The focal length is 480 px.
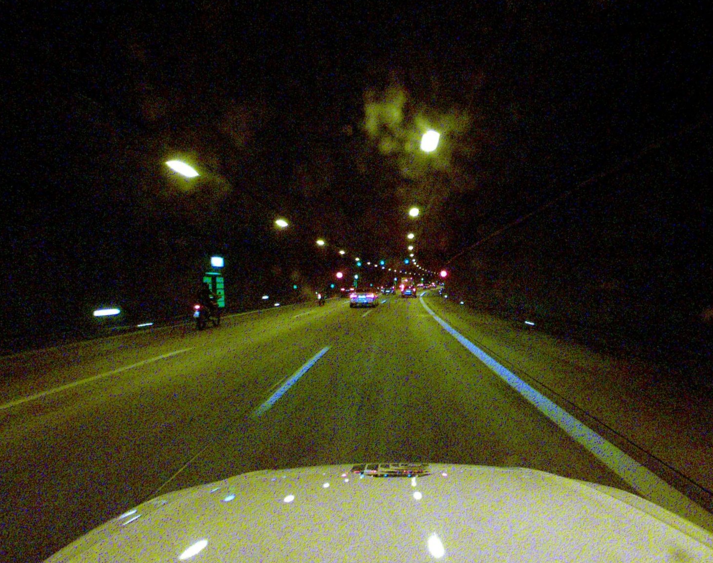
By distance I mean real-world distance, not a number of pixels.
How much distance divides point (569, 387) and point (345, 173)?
10357mm

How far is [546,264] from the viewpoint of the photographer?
1724 centimetres

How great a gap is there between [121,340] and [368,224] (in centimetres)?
1569

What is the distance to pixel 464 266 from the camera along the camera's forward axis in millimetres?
40754

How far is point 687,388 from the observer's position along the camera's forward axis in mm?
6567

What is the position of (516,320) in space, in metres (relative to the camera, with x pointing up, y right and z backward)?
(-1.50, 6.27, -18.28)

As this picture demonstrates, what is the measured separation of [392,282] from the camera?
70.8 m

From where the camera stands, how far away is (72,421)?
5.78m

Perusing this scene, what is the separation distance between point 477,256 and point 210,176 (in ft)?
73.2

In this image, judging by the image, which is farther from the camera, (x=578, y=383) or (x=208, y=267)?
(x=208, y=267)

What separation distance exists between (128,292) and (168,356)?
31.9ft

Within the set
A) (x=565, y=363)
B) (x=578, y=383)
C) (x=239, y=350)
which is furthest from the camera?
(x=239, y=350)

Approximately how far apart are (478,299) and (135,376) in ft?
91.7

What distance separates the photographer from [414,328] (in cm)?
1676

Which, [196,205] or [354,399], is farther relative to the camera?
[196,205]

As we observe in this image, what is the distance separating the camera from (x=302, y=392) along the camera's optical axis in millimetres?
6927

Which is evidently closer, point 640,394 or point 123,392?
point 640,394

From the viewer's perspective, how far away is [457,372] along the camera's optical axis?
26.9 feet

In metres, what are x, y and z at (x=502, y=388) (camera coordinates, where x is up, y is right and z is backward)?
(-1.55, 2.15, -6.87)

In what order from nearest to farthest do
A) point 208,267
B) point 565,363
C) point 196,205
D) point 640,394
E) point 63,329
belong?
point 640,394 → point 565,363 → point 63,329 → point 196,205 → point 208,267

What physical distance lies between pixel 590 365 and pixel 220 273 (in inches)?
941

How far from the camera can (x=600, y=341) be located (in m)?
11.1

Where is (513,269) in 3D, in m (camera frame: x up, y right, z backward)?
(0.56, 7.45, -22.03)
